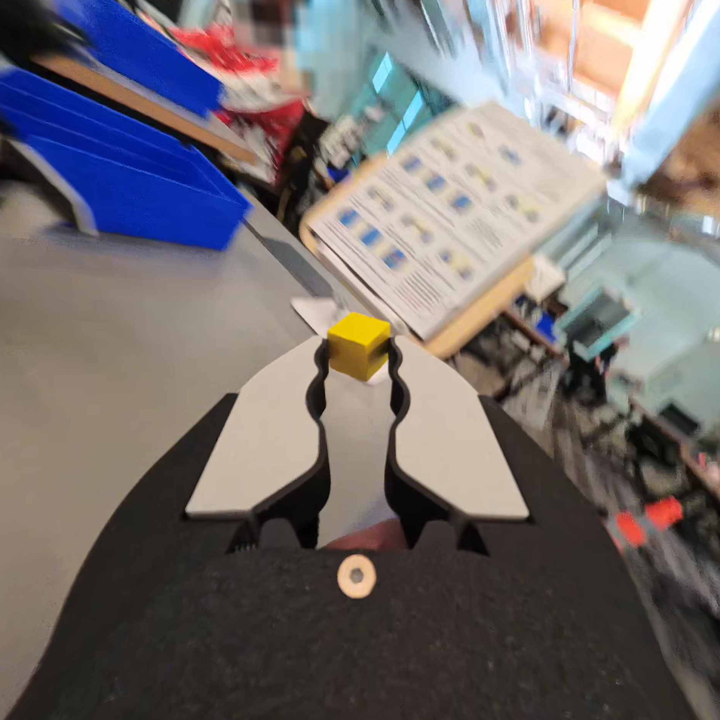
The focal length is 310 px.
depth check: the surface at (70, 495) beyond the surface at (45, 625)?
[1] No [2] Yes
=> [2]
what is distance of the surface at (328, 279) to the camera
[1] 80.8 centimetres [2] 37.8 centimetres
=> [1]
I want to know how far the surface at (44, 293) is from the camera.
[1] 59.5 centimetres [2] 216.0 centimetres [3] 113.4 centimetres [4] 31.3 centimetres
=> [4]
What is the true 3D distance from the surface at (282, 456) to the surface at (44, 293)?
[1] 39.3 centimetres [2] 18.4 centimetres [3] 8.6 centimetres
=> [1]
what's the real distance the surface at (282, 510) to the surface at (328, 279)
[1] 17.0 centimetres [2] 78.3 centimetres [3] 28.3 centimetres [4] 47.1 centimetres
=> [2]
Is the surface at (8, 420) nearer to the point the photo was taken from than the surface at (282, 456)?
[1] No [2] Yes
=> [1]
